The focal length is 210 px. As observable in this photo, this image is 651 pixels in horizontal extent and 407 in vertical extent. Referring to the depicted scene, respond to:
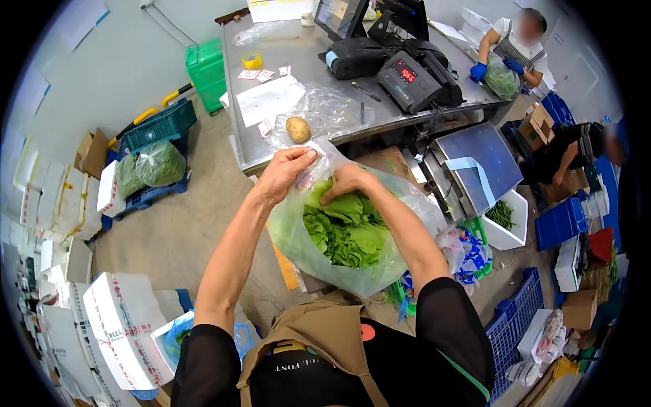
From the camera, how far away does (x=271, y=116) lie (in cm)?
70.5

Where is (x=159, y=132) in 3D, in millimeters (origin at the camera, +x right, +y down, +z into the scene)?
(-1223, -569, 1213)

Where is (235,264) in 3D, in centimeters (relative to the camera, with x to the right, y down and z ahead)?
(-13.6, 9.8, 32.0)

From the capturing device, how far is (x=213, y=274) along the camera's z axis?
0.302 m

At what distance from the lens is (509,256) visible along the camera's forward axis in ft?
4.171

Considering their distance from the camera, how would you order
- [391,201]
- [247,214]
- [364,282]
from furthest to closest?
[364,282], [391,201], [247,214]

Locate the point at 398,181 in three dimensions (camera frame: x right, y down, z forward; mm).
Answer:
(253, -76, 614)

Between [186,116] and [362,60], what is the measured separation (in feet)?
4.917

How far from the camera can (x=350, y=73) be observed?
73.1cm

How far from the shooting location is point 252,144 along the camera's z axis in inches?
27.28

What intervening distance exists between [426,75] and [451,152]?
18.77 inches

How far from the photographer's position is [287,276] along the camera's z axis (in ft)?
4.369

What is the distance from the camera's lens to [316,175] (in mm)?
362

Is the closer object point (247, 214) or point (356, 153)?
point (247, 214)

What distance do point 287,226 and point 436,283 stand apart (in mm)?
327

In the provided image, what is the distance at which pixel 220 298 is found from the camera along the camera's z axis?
29.6 centimetres

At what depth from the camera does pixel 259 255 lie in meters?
1.395

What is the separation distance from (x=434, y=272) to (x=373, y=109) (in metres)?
0.634

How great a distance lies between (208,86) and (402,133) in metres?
1.685

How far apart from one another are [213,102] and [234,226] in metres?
1.908

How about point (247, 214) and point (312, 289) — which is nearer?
point (247, 214)

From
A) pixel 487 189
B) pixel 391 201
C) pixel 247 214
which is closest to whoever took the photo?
pixel 247 214

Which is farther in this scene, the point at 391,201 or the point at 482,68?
the point at 482,68
